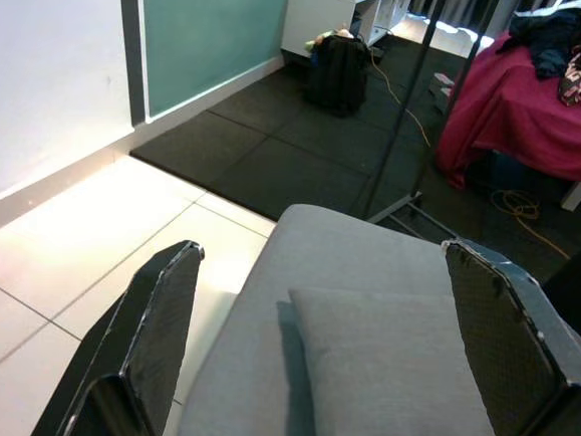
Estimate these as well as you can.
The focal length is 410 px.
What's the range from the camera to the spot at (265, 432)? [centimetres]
51.5 centimetres.
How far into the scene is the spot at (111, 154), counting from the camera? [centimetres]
135.2 centimetres.
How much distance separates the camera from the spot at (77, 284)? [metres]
1.025 metres.
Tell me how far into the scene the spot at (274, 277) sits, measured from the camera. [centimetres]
71.6 centimetres.
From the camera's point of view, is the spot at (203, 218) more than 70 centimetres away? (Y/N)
Y.
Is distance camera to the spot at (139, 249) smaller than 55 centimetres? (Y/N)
N.
